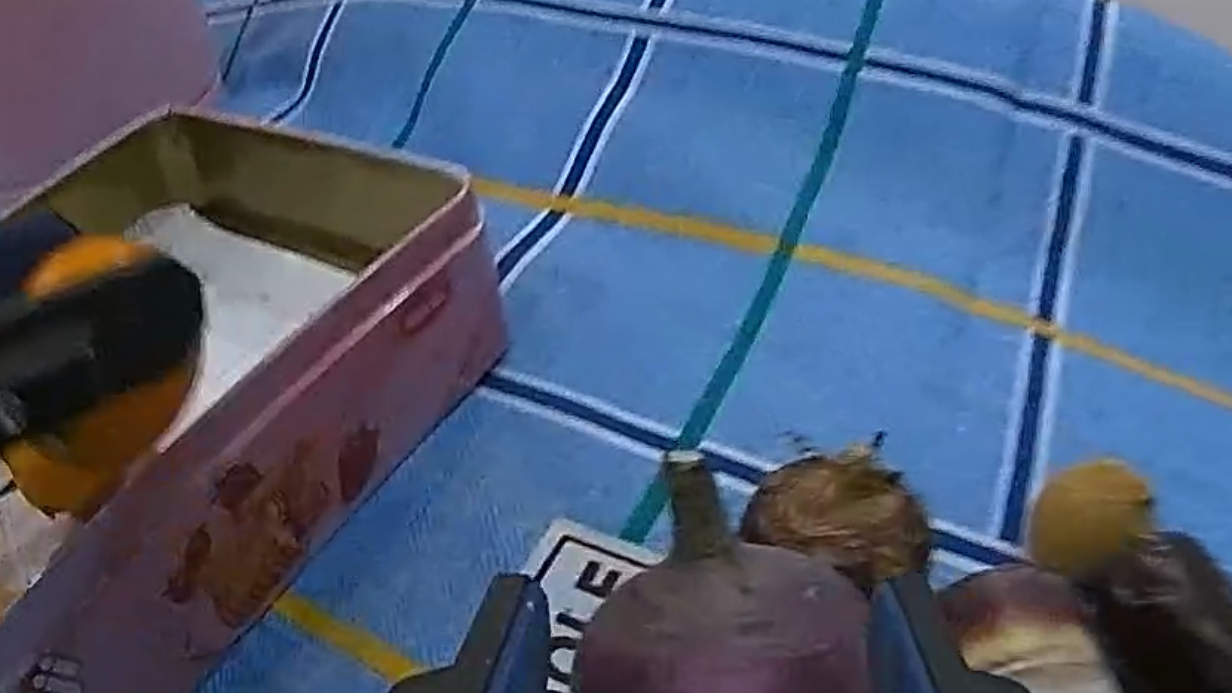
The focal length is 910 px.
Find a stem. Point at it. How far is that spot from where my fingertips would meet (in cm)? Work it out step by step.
Where the fingertips would meet: at (711, 614), depth ≈ 12.9 cm
Stem: at (698, 509), depth ≈ 13.7 cm
Ahead = object depth - fingertip depth = 13.7 - 12.9 = 0.8 cm
Right of the fingertips ≈ -0.2 cm
Down from the fingertips ≈ -1.4 cm
Distance = sqrt(ahead^2 + right^2 + down^2) = sqrt(0.8^2 + (-0.2)^2 + (-1.4)^2) = 1.6 cm
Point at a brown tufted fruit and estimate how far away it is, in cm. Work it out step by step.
Position in the image: (834, 508)
Opposite edges: (764, 475), (929, 543)
Size in pixels = sqrt((929 - 764)^2 + (543 - 475)^2) = 178 px
Physical size ≈ 3.6 cm
Distance from the camera = focal length * physical size / size in pixels = 910 * 3.6 / 178 = 18.4 cm
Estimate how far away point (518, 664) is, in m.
0.101
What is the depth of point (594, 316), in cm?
24.8
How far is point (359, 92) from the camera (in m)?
0.339
